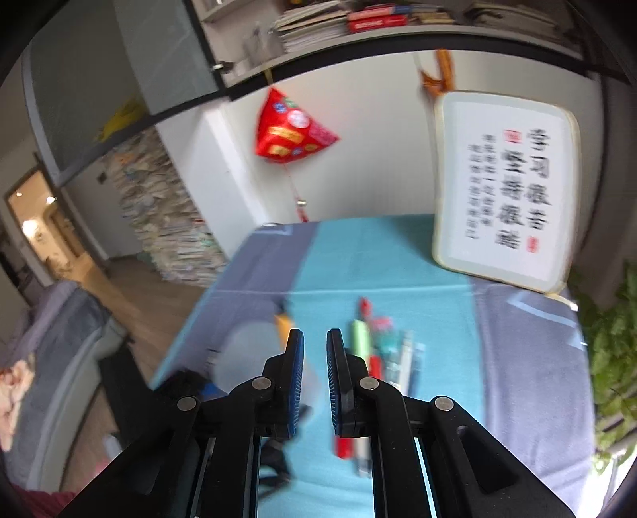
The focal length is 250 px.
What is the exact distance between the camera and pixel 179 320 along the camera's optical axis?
120.7 centimetres

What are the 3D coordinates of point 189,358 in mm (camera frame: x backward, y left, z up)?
(-315, 189, -129)

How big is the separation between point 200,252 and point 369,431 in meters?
1.24

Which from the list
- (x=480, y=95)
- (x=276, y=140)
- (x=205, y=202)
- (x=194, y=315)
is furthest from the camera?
(x=205, y=202)

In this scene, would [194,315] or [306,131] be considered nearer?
[194,315]

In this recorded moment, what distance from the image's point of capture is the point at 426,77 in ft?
1.17

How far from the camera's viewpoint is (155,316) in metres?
1.31

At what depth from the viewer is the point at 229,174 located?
643 millimetres

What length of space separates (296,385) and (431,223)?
38.3 cm

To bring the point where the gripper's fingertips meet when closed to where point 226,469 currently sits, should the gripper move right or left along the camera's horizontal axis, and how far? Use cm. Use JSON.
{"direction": "left", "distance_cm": 2.2}

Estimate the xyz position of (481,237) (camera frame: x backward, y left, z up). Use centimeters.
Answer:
(-25.4, -20.6, 4.4)

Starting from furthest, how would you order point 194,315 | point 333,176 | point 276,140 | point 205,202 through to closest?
point 205,202 → point 333,176 → point 276,140 → point 194,315

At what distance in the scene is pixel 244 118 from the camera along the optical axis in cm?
55.8

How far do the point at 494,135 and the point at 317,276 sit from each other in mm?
319

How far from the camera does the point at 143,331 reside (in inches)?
48.80

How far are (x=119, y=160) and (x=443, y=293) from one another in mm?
1464

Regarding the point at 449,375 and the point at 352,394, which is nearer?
the point at 352,394

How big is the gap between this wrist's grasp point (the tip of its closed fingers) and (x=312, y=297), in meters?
0.21

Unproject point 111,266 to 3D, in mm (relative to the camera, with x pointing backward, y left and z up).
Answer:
(-2434, 2748, 78)

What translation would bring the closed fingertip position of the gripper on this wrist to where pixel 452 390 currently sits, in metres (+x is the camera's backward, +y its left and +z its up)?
(-0.062, -0.131, -0.078)

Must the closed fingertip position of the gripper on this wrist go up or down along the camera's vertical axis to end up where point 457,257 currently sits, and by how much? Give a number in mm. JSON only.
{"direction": "up", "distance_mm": 56}

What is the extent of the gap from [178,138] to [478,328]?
849 mm

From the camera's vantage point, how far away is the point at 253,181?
0.71 m

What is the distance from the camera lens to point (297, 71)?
44.1 cm

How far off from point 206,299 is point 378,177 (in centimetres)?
48.8

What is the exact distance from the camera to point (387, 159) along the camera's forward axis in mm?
535
